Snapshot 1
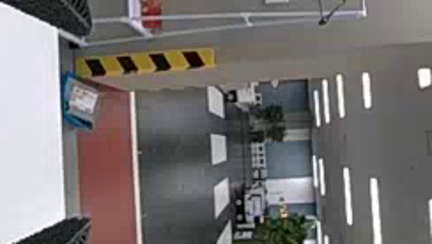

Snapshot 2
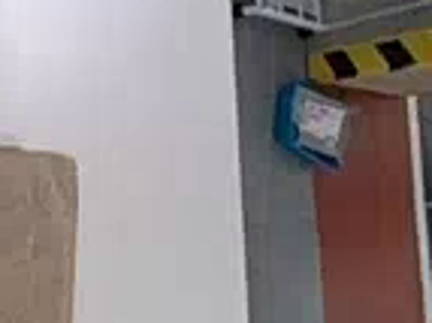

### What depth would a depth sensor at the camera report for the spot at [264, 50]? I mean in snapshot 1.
roughly 2.05 m

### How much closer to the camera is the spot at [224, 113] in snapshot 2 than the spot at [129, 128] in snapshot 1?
2.47 m

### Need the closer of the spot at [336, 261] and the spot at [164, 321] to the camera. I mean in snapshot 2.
the spot at [164, 321]

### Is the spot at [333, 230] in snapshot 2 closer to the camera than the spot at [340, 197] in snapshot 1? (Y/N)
Y

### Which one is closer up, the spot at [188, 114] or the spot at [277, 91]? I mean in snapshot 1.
the spot at [188, 114]

